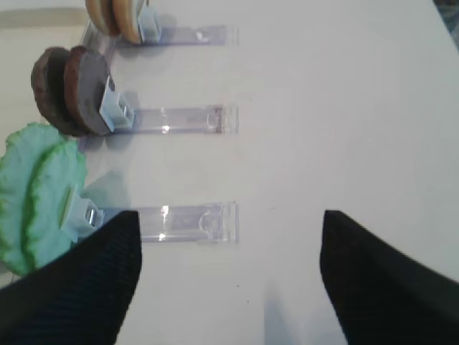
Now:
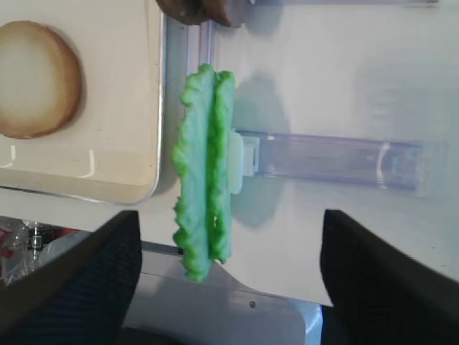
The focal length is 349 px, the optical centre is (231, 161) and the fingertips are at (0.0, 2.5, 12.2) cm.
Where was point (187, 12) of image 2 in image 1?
[57, 115]
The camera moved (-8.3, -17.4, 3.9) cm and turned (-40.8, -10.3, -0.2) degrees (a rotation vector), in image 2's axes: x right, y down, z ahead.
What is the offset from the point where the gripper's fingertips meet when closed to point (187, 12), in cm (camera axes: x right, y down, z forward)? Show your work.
Match in image 1: (57, 115)
Lens distortion: small
Without the rotation = (57, 115) rotated by (40.8, 10.3, 0.2) degrees = (73, -209)
Parallax in y = -209 - 12 = -221 px
Pixels from centre = -209 - 161 = -370 px
Depth = (focal length * move down - pixels from centre * move ahead) / parallax = (349 * (-17.4) - (-370) * 3.9) / (-221) = (-6072.6 - (-1443)) / (-221) = -4629.6 / (-221) = 20.9 cm
Right of the camera = (x - centre x) * depth / focal length = (187 - 231) * 20.9 / 349 = -2.6 cm
Down from the camera = (y - centre y) * depth / focal length = (12 - 161) * 20.9 / 349 = -8.9 cm
Offset = (right, down, depth) - fingertips = (-2.6, -8.9, 20.9) - (0.0, 2.5, 12.2) = (-2.6, -11.4, 8.7) cm
Is that point where the fingertips would close? no
